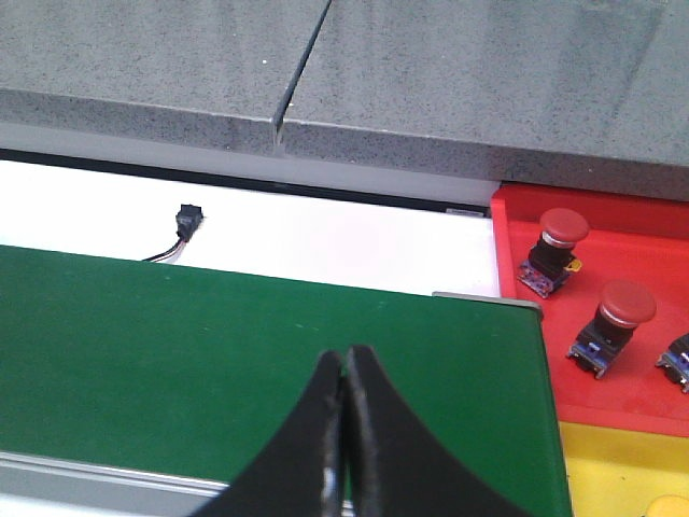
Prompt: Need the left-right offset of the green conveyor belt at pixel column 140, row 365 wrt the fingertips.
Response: Maybe 131 millimetres to the left.

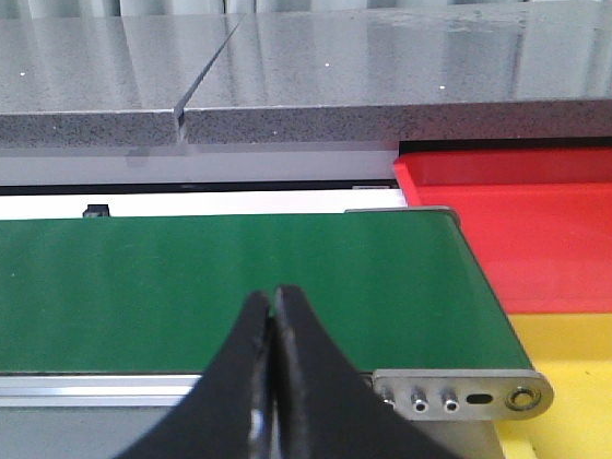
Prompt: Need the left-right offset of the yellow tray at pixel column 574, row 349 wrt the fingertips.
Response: Maybe 185 millimetres to the right.

